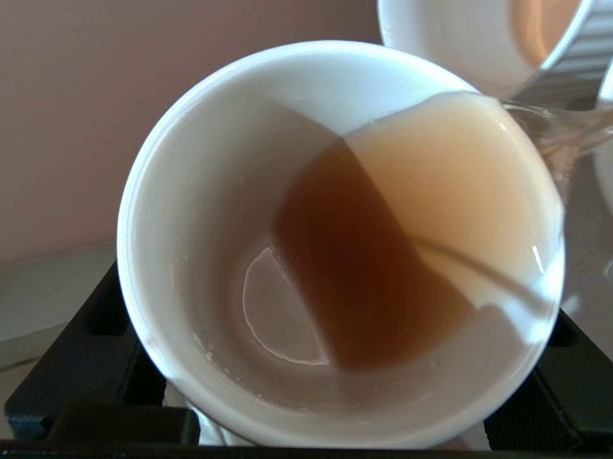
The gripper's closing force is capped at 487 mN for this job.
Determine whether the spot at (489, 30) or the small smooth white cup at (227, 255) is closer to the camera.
small smooth white cup at (227, 255)
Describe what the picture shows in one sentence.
A white cup holding some brown liquid is tilted between black gripper parts, with part of another white cup at the top right.
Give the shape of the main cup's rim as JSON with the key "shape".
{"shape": "round"}
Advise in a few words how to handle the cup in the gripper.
Grip gently and avoid spilling.
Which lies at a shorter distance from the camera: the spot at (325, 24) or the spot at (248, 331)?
spot at (248, 331)
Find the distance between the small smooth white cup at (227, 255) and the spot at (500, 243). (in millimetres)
82
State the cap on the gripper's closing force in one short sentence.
The closing force is capped at 487 mN.
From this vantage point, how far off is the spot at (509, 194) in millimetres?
100
